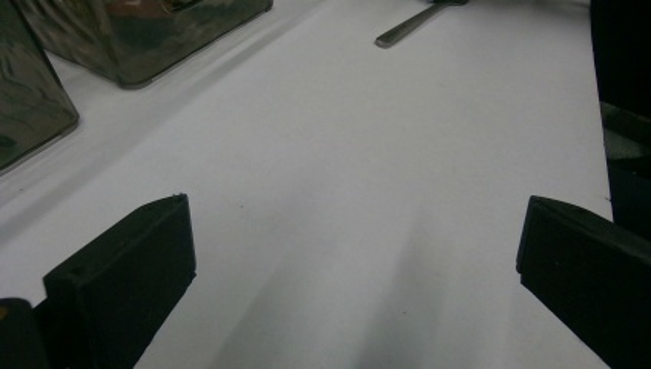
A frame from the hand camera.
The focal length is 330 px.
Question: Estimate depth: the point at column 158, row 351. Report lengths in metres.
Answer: 0.109 metres.

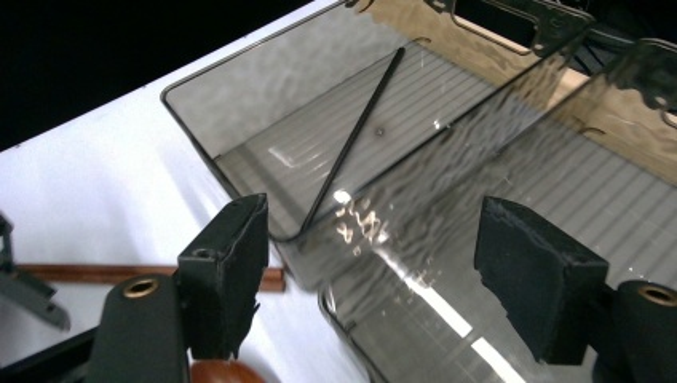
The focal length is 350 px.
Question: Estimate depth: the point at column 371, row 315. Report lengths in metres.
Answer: 0.208 metres.

